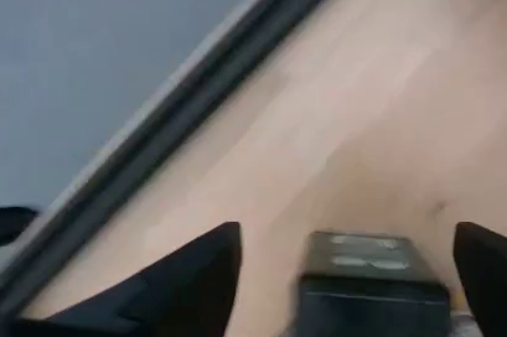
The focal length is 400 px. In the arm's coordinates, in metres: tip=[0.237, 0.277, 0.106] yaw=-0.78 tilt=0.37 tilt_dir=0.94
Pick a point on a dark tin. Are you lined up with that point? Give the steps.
Dark tin: at (374, 296)
Where the gripper would land: (340, 214)
Gap right in the picture ≈ 0.010 m
Gap up in the picture ≈ -0.021 m
Picture right, in the arm's axes = (cos(yaw), sin(yaw)) = (cos(-0.78), sin(-0.78)) = (0.711, -0.703)
Picture up, in the arm's axes = (-sin(yaw), cos(yaw)) = (0.703, 0.711)
Move = gap right × picture right + gap up × picture up = 0.010 × (0.711, -0.703) + (-0.021) × (0.703, 0.711) = (-0.008, -0.022) m
New position = tip + move = (0.237, 0.277) + (-0.008, -0.022) = (0.229, 0.255) m
Distance to move = √((-0.008)² + (-0.022)²) = 0.023 m
Lined up (within 0.02 m)? 0.023 ≥ 0.02, so no
